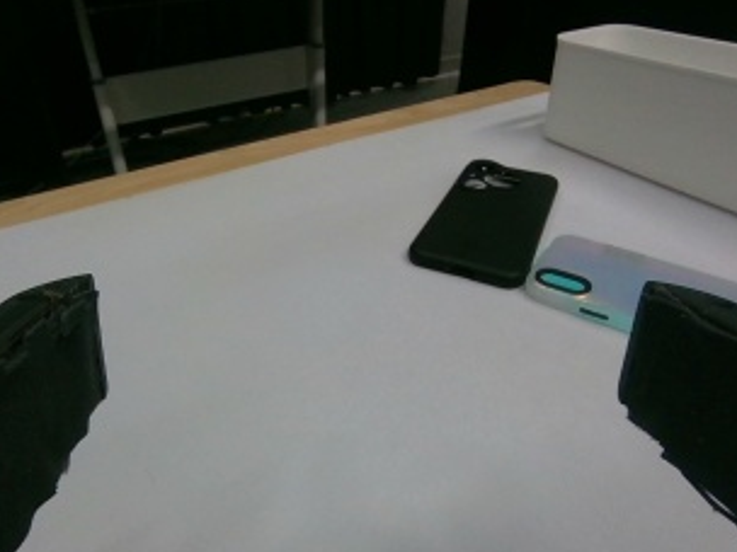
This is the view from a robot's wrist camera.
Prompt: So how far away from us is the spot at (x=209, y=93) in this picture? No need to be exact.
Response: Maybe 174 centimeters.

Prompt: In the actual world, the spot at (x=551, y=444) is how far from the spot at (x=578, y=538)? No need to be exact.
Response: Just about 4 centimeters.

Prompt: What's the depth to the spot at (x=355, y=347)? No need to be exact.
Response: 29 centimeters, roughly.

